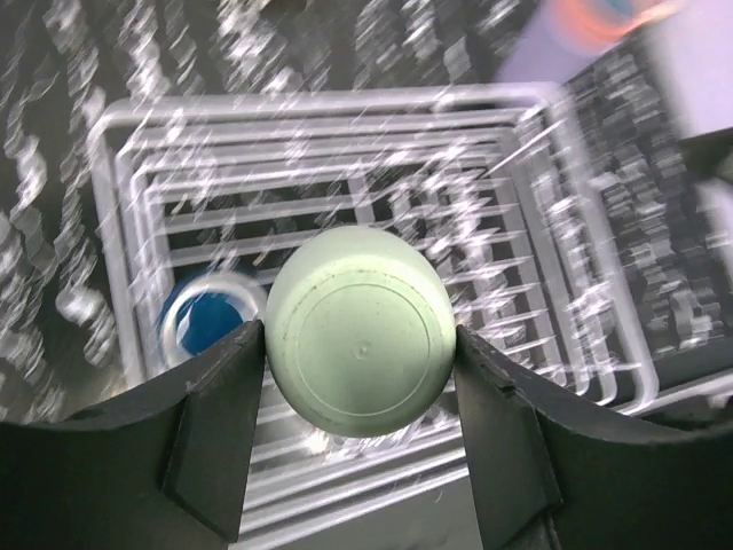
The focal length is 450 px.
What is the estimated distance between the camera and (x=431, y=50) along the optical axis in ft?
1.798

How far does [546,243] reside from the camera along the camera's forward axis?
0.533 metres

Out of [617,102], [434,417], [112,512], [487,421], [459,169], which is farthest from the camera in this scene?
[617,102]

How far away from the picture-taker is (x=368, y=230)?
13.9 centimetres

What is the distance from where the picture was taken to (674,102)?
0.658 meters

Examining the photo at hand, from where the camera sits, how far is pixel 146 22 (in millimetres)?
452

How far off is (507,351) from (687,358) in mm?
262

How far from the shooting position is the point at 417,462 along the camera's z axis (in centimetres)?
42.9

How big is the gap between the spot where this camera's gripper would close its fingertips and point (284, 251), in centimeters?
30.5

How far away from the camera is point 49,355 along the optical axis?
0.364m

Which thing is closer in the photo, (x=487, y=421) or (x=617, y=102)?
(x=487, y=421)

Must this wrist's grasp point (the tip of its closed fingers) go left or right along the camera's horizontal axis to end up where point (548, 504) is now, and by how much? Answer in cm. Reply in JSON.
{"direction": "right", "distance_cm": 3.2}

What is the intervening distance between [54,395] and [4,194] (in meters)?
0.179

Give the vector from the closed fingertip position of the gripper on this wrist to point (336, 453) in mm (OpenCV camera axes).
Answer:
(-28, 141, 261)

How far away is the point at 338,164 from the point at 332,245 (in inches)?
14.38

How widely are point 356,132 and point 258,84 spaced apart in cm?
11.5

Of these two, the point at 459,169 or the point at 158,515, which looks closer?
the point at 158,515

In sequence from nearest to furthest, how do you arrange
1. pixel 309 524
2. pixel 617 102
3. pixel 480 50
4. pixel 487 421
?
pixel 487 421
pixel 309 524
pixel 480 50
pixel 617 102

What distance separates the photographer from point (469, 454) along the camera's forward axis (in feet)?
0.416

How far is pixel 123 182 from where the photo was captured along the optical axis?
0.411 meters

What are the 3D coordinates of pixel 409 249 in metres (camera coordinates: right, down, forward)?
(0.012, -0.009, 0.134)

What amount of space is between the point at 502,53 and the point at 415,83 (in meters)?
0.144

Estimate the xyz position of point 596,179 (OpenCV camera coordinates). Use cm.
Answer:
(29.7, -13.0, 57.8)

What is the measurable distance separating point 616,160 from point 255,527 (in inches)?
23.99

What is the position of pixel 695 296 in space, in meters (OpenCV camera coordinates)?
(0.433, 0.022, 0.583)

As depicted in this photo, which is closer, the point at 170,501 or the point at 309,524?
the point at 170,501

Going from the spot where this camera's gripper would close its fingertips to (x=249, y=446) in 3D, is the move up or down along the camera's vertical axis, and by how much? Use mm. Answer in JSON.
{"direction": "down", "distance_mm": 27}
